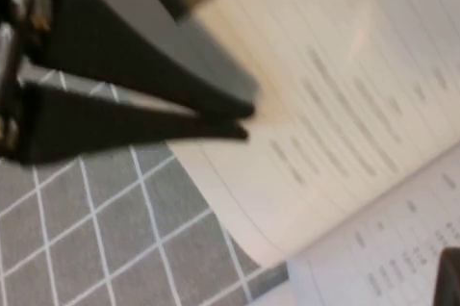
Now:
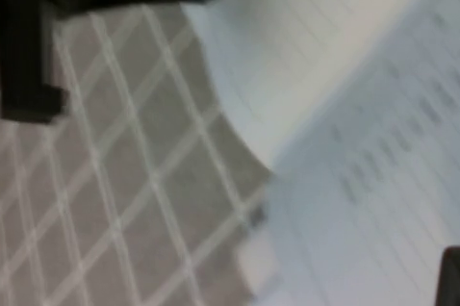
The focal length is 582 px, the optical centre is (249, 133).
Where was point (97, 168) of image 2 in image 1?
[96, 221]
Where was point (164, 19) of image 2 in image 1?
hidden
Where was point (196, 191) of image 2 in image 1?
[201, 258]
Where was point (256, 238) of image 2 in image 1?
[257, 305]
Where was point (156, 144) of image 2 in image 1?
[163, 212]
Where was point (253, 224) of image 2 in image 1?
[253, 296]
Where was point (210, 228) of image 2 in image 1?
[211, 291]
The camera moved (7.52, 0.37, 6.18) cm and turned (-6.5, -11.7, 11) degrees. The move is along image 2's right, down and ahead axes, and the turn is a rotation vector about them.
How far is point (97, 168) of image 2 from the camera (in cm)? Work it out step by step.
In image 1: (96, 221)
Lens distortion: small
Without the rotation = (96, 221) rotated by (6.5, 11.7, -11) degrees = (231, 168)
Parallax in x = 231 - 97 = 134 px
Pixels from centre = 231 - 249 = -18 px
Depth = (focal length * move right - pixels from centre * move ahead) / parallax = (582 * 7.52 - (-18) * 6.18) / 134 = (4376.64 - (-111.24)) / 134 = 4487.88 / 134 = 33.5 cm
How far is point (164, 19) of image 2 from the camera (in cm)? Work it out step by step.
In image 1: hidden, so can't triangulate
Estimated depth: about 32.0 cm
